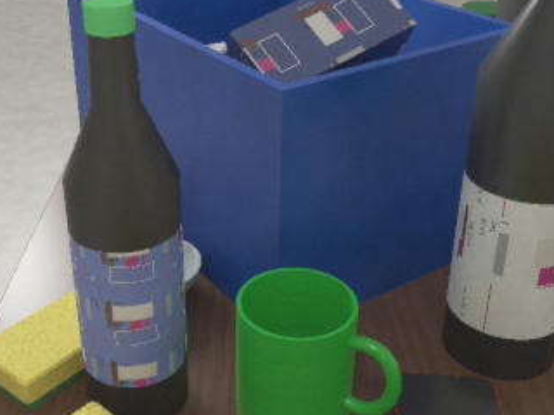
the point at (435, 289)/the bottle seen at (528, 180) farther from lens:
the point at (435, 289)
the mug seen at (302, 372)/the point at (217, 26) farther from lens:
the point at (217, 26)
the point at (364, 291)/the point at (544, 414) farther from lens:
the point at (364, 291)
the point at (445, 365)/the point at (516, 163) farther from lens:
the point at (445, 365)
the point at (217, 26) to the mug seen at (302, 372) dist:
21.0 inches
the point at (435, 289) ↔ the bottle seen at (528, 180) distance:
8.2 inches
the point at (542, 341) depth:
24.6 inches
